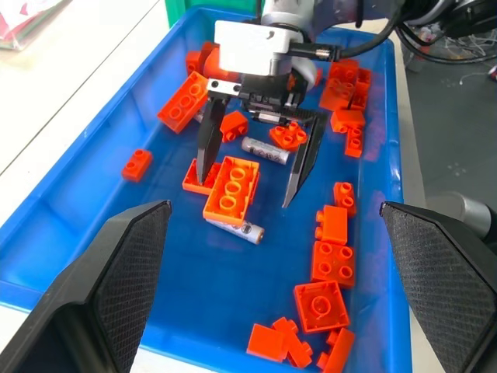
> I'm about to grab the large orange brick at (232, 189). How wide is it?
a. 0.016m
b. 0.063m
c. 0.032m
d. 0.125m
c. 0.032m
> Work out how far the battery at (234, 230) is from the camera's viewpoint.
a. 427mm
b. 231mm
b. 231mm
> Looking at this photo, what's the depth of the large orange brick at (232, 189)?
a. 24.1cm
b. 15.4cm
a. 24.1cm
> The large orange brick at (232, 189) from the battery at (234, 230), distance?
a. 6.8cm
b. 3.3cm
b. 3.3cm
